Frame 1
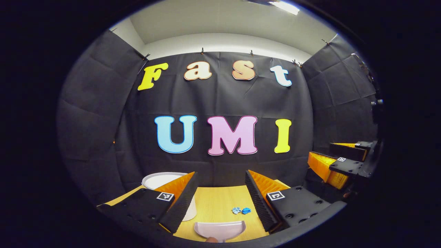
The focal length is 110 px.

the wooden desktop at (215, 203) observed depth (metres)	0.473
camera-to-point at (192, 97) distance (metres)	0.744
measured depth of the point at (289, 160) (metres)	0.699
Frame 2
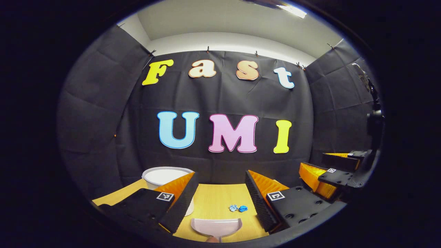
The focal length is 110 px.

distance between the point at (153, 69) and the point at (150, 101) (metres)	0.378
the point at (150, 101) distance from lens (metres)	0.758
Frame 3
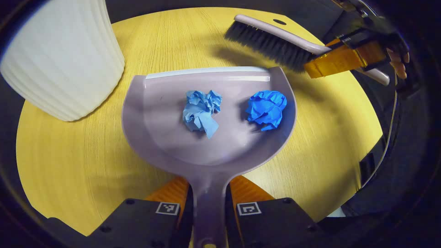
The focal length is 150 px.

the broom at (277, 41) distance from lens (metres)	0.141
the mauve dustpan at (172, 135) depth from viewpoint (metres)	0.146
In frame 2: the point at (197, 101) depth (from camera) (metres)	0.757
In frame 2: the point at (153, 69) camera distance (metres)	0.784
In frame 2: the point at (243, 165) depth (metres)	0.720
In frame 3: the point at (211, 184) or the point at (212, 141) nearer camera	point at (211, 184)
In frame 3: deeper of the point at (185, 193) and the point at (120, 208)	point at (185, 193)
